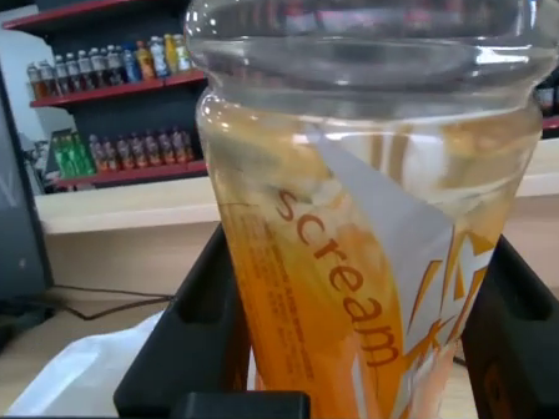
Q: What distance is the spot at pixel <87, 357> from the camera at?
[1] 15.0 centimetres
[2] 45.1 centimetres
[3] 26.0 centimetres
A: [3] 26.0 centimetres
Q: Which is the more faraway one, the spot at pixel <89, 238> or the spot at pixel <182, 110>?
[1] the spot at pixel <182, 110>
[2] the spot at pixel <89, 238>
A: [1] the spot at pixel <182, 110>
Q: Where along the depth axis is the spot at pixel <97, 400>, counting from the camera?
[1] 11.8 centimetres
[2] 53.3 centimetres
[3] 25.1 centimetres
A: [3] 25.1 centimetres
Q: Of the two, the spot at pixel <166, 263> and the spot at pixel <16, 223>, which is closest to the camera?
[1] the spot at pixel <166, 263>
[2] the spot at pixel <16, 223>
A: [2] the spot at pixel <16, 223>
